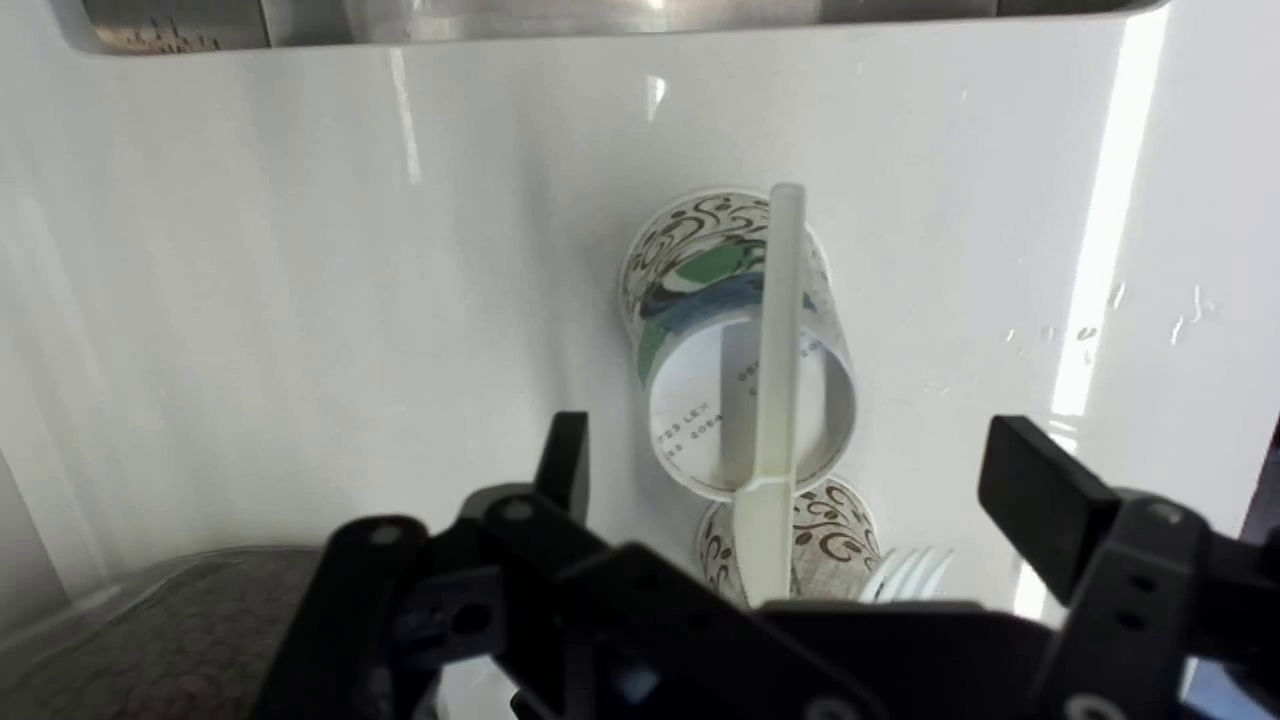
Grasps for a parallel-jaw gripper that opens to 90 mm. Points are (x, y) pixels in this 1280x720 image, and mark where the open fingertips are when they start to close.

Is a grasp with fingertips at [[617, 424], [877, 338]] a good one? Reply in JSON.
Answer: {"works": true}

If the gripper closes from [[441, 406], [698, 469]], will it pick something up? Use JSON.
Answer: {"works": false, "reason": "finger_hits_object"}

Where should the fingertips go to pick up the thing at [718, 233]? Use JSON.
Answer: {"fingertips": [[616, 420], [875, 339]]}

